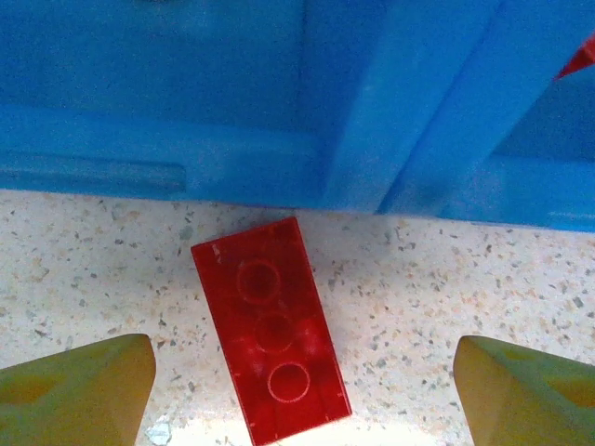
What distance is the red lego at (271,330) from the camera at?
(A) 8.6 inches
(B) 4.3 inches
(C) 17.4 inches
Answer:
B
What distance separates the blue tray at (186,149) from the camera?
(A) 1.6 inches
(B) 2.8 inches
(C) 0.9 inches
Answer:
B
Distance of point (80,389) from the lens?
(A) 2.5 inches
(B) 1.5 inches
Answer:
A
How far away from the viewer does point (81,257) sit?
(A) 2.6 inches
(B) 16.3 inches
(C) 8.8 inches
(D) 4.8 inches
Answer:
D
